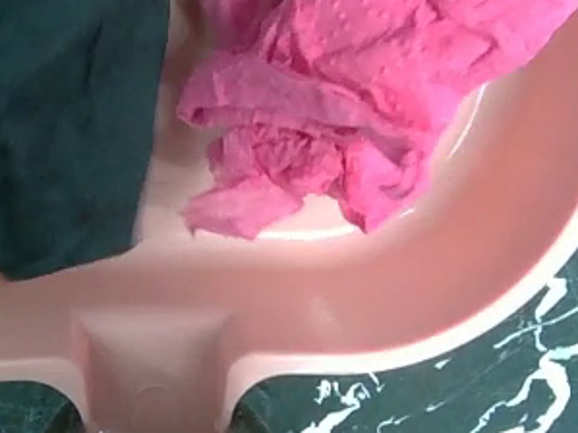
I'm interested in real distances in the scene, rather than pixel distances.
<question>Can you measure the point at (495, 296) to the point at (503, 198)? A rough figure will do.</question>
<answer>0.02 m</answer>
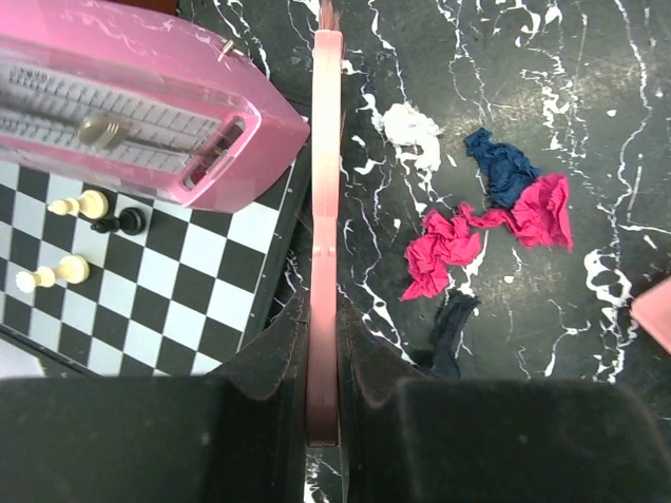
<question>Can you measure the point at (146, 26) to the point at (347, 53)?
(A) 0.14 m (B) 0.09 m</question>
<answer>A</answer>
